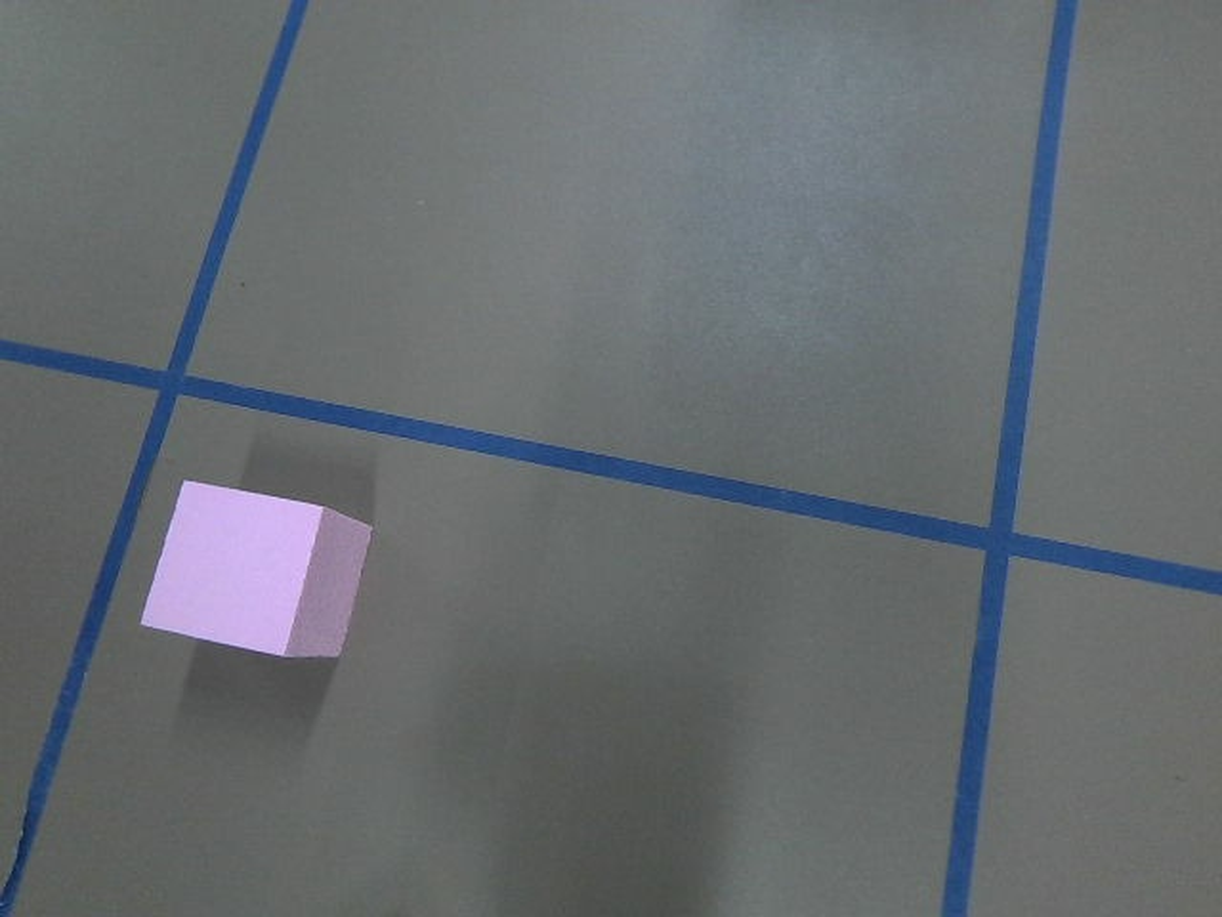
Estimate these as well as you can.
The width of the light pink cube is 83 millimetres.
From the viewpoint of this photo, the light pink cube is 354 millimetres away.
